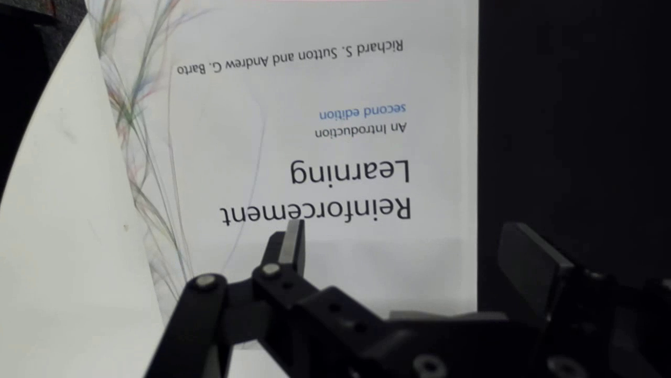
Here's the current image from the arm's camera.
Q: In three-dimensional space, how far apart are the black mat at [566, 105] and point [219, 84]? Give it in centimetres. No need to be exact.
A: 19
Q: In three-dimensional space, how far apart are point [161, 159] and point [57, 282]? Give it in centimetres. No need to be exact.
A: 16
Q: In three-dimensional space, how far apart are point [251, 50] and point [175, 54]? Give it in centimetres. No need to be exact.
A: 4
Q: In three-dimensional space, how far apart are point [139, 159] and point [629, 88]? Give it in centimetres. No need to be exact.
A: 28
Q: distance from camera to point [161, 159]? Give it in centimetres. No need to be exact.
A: 21
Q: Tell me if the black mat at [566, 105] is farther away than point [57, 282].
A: No
